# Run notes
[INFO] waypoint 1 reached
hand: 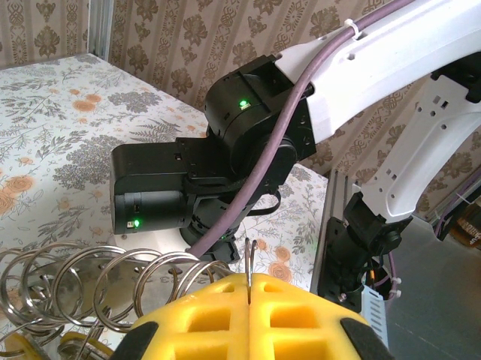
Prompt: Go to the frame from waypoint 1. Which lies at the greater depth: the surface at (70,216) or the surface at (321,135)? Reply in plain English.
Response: Measured from the camera, the farther of the surface at (70,216) and the surface at (321,135) is the surface at (70,216).

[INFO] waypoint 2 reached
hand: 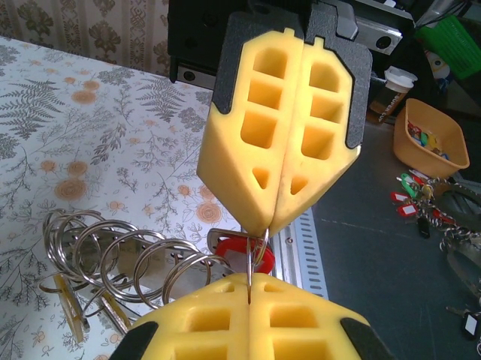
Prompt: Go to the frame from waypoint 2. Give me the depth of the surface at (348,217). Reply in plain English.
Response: The camera sees the surface at (348,217) at a depth of 541 mm.

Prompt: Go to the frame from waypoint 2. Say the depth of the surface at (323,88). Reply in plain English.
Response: The surface at (323,88) lies at roughly 105 mm from the camera.

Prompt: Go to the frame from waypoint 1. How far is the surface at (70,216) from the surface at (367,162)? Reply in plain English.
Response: A string stretched from the surface at (70,216) to the surface at (367,162) would measure 662 mm.

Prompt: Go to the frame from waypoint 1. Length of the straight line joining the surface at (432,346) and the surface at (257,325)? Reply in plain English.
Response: Between the surface at (432,346) and the surface at (257,325), the distance is 536 mm.

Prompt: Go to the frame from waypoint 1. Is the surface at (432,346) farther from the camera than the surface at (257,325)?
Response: Yes.

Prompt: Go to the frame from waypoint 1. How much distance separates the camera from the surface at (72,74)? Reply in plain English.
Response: The depth of the surface at (72,74) is 659 mm.

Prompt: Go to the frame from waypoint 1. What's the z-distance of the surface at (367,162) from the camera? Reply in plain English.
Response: The surface at (367,162) lies at roughly 745 mm from the camera.

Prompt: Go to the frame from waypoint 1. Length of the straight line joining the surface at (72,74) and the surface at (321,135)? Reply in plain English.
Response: Measured in 3D, the distance from the surface at (72,74) to the surface at (321,135) is 658 mm.

